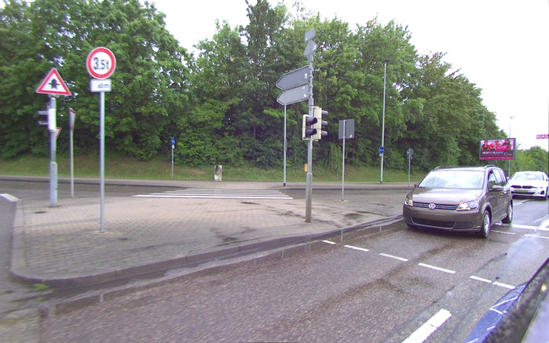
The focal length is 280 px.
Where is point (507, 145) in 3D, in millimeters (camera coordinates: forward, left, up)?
(37900, -31531, 2871)

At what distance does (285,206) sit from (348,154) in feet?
75.3

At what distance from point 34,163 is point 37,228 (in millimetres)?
22636

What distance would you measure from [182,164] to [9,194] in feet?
45.7

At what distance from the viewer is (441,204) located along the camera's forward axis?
7.03 metres

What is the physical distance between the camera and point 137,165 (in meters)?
23.7

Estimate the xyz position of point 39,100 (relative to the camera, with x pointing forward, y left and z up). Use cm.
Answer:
(2168, 1765, 497)

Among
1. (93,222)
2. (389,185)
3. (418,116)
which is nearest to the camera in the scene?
(93,222)

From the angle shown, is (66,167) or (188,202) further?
(66,167)

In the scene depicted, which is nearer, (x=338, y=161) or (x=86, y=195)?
(x=86, y=195)

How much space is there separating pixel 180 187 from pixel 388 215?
12.0 metres

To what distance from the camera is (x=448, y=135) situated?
35.1m

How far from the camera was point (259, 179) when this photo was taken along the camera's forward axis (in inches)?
902

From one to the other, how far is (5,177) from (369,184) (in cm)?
2446

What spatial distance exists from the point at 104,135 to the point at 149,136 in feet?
10.6

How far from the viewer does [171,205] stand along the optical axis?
30.0 feet

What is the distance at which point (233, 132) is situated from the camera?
25155 millimetres

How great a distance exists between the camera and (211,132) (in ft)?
89.2

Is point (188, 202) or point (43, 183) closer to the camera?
point (188, 202)

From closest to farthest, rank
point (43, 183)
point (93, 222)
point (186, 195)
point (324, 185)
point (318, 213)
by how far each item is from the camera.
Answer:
1. point (93, 222)
2. point (318, 213)
3. point (186, 195)
4. point (43, 183)
5. point (324, 185)

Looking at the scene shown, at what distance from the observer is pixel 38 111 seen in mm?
23946

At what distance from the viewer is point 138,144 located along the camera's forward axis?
79.3ft

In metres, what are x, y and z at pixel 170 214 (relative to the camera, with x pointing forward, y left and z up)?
(7.62, 2.68, -1.19)
